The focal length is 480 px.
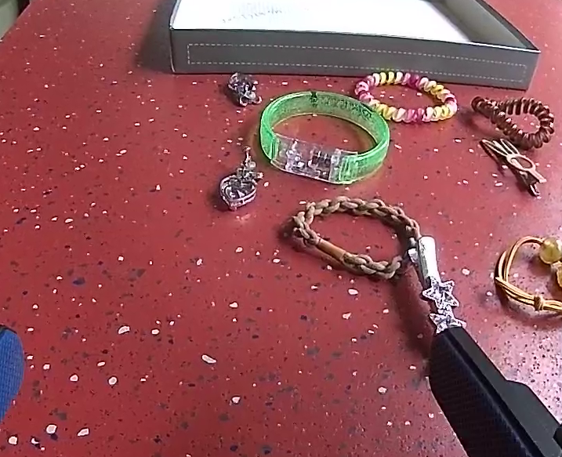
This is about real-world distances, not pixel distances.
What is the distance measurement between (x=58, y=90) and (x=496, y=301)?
31.2 cm

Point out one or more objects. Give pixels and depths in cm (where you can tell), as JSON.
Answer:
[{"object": "translucent green bangle", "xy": [324, 140]}, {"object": "red speckled counter", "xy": [139, 437], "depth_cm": 15.2}, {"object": "grey tray", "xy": [342, 57], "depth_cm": 32.8}, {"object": "braided cord bracelet", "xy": [355, 238]}]

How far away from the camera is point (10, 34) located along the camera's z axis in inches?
15.28

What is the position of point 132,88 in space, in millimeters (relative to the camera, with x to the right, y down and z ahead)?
(-103, -98, 317)

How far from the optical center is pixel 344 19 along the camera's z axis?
1.357 ft

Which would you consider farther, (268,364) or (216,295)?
(216,295)

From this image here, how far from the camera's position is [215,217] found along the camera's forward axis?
0.760ft

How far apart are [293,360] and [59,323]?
0.315 ft

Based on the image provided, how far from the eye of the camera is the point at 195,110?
298 mm

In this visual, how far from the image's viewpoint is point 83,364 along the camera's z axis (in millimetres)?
171

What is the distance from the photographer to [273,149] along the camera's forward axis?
10.11 inches

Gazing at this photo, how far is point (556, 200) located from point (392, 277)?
131mm

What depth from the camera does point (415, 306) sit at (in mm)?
201

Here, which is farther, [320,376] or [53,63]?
[53,63]

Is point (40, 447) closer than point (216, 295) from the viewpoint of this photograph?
Yes

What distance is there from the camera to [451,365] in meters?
0.102

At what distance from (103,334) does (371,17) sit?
0.383 m

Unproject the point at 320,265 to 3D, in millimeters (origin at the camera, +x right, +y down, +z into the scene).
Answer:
(18, 16, 215)
